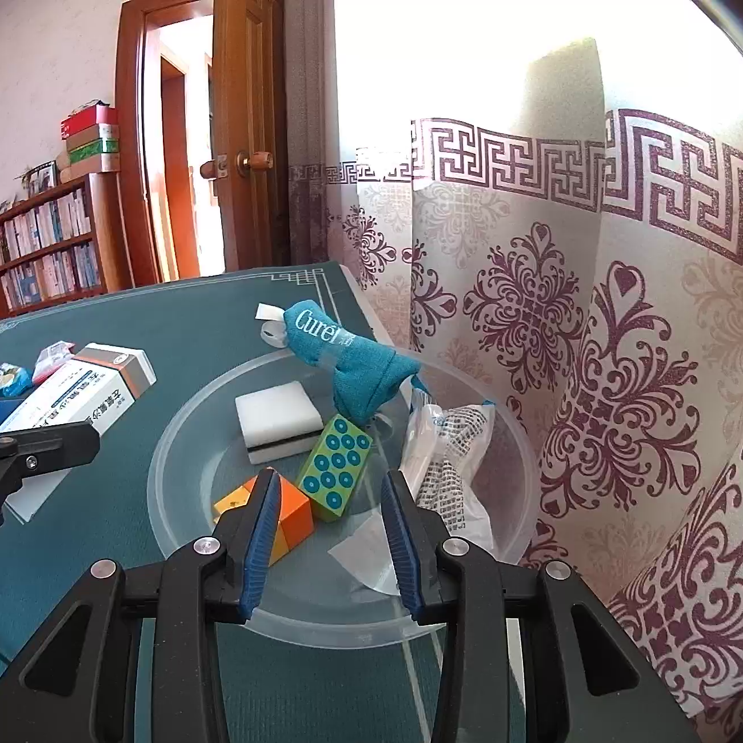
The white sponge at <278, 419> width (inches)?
2.0 in
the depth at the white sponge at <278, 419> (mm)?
223 mm
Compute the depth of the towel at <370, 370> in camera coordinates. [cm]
22.8 cm
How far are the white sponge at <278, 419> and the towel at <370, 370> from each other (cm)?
6.7 cm
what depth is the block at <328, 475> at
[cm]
19.0 cm
